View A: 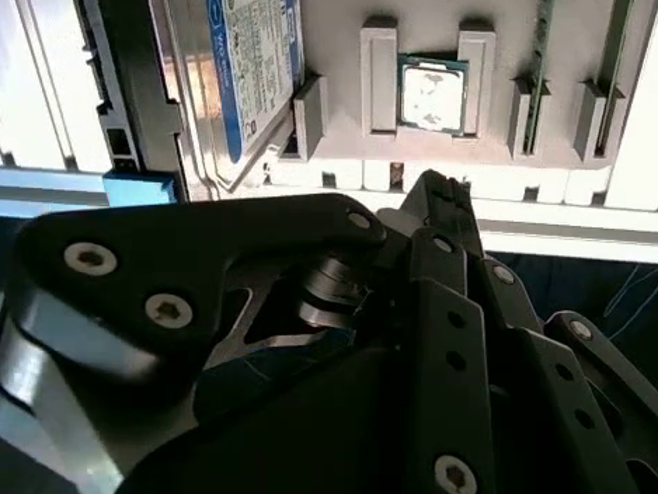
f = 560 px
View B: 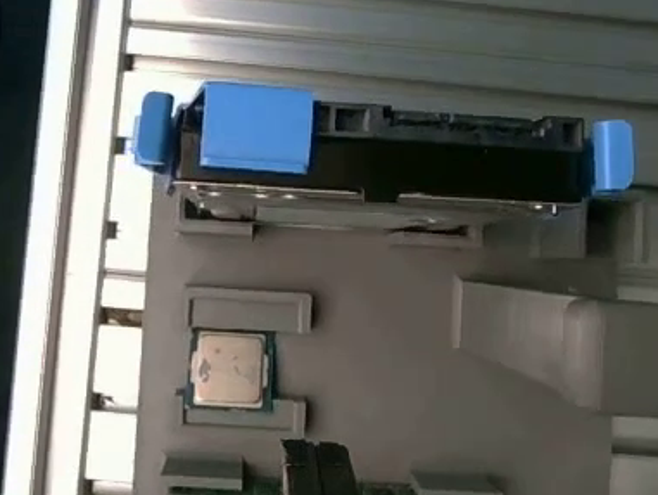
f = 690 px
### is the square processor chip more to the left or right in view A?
right

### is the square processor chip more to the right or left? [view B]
left

